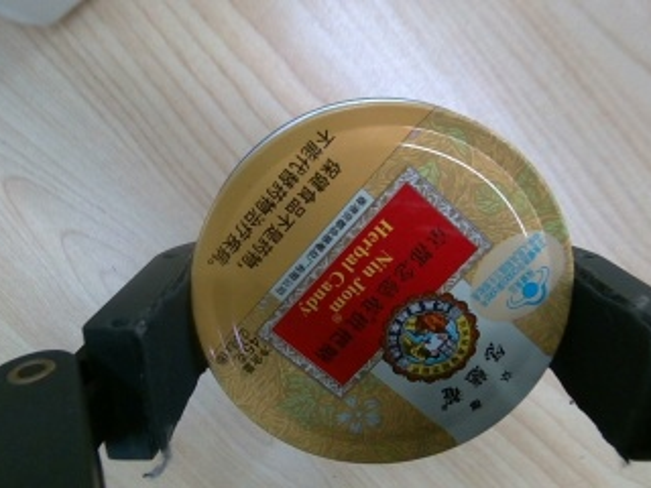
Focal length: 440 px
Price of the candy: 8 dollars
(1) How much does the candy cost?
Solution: 8 dollars
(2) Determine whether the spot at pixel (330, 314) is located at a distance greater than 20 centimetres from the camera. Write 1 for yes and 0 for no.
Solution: 0
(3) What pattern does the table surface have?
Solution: It has a light wood-grain pattern.
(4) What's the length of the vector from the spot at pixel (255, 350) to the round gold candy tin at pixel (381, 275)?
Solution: Somewhere around 2.6 centimetres.
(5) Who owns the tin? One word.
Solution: Unknown
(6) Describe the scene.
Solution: A round, mostly gold tin with a red label is held between two black gripper fingers. It appears above a light wood-grain surface, and its printed lid faces the camera. A pale object is partly visible in the top left corner.
